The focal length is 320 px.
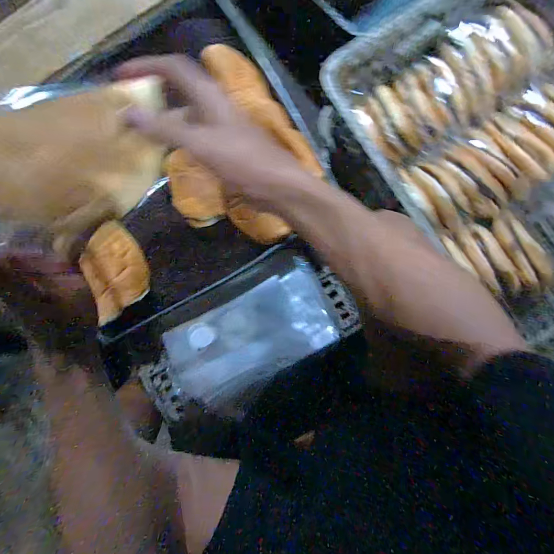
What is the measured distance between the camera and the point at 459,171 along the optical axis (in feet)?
1.83

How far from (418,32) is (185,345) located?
676mm

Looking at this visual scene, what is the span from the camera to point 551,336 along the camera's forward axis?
565 millimetres

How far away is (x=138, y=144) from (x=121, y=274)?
340mm

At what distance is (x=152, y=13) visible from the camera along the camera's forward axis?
0.53m

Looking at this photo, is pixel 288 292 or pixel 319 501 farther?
pixel 288 292

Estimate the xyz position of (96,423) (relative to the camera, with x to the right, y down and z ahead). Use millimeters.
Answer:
(-260, 211, 454)

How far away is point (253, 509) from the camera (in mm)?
434

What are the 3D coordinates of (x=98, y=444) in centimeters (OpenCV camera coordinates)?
(-25.4, 23.8, 45.0)

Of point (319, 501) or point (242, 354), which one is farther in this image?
point (242, 354)

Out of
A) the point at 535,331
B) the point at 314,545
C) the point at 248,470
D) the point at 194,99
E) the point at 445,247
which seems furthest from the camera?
the point at 535,331

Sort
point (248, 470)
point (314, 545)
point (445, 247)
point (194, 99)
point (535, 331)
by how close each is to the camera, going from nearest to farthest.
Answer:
point (194, 99) → point (314, 545) → point (248, 470) → point (445, 247) → point (535, 331)

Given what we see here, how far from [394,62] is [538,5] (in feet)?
0.79

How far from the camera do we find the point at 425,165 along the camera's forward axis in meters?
0.57

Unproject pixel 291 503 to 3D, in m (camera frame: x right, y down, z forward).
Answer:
(0.020, 0.311, 0.433)

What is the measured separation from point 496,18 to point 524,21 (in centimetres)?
4.6

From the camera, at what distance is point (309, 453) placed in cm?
46.3

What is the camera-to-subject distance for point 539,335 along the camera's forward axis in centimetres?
57.7

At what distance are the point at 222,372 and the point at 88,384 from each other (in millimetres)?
195

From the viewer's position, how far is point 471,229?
1.754 ft

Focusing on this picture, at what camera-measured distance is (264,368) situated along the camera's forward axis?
0.52m

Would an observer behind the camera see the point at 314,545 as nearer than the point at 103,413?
Yes

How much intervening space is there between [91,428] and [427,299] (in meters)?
0.54
